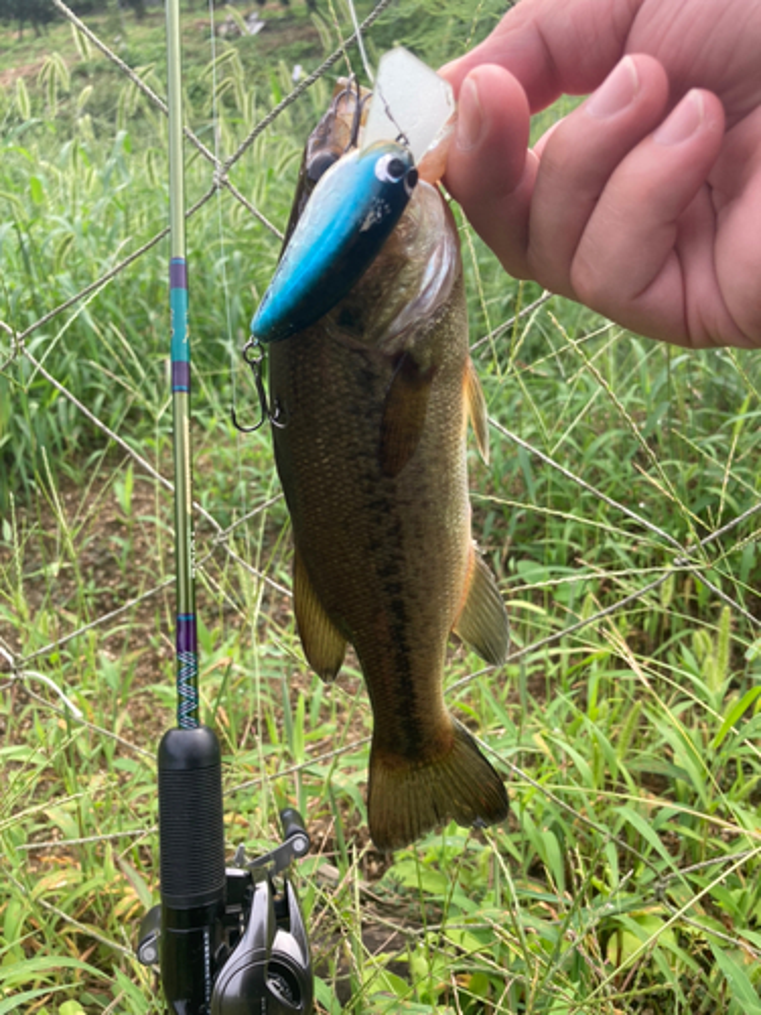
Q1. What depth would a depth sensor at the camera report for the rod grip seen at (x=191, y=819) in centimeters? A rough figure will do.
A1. 42 centimetres

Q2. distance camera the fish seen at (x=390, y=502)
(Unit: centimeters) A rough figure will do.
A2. 39 centimetres

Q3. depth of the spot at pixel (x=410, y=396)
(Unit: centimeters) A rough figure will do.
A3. 38 centimetres

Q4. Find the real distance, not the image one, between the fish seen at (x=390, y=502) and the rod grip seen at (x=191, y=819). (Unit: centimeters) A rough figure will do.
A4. 13 centimetres

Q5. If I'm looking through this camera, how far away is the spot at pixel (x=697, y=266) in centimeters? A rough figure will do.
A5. 40 centimetres

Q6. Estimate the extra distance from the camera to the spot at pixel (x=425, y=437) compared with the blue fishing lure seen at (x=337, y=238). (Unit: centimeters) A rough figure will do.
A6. 7 centimetres

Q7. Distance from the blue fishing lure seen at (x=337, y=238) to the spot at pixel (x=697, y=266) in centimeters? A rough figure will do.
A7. 14 centimetres

